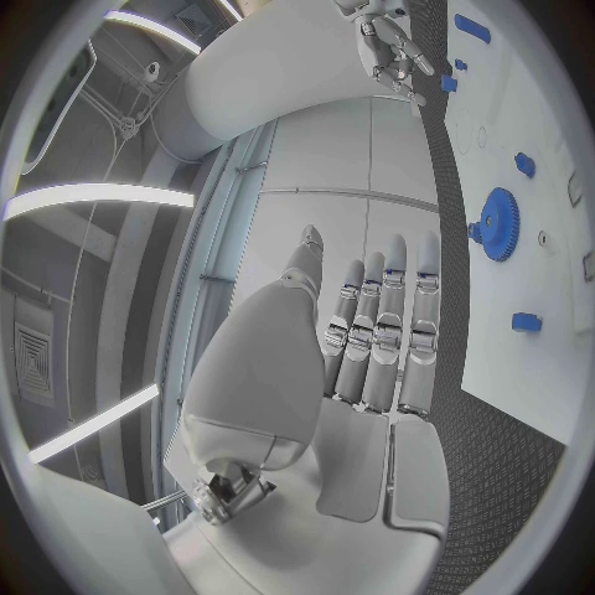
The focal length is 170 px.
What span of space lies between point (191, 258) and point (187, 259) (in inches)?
1.65

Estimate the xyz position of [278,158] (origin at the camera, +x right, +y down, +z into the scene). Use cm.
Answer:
(-17.2, -90.1, 117.1)

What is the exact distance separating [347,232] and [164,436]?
243.6cm

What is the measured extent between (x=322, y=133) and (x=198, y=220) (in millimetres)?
1389

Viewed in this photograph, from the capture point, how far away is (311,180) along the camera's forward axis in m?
1.044

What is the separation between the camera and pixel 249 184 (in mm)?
1737

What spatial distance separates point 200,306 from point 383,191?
1.930m

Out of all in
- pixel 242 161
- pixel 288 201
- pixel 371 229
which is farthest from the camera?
pixel 242 161

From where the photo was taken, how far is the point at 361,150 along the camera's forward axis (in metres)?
0.948

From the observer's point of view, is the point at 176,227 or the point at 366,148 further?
the point at 176,227

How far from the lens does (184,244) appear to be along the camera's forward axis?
1403 millimetres

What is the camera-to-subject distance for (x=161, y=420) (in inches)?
51.91

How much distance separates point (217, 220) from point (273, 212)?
41.21 inches

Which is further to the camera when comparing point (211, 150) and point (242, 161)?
point (242, 161)

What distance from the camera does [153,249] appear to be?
1.438 m

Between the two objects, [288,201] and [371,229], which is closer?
[371,229]

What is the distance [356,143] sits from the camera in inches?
38.06

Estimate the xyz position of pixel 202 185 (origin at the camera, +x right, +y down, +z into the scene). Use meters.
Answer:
(-1.035, -0.967, 1.475)

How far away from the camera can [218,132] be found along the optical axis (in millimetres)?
1245

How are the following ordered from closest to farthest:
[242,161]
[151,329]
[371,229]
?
[371,229] → [151,329] → [242,161]

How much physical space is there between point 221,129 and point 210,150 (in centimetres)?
33.9

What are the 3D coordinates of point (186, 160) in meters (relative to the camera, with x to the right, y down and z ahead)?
(-1.377, -1.346, 1.519)

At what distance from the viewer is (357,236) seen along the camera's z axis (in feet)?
2.974
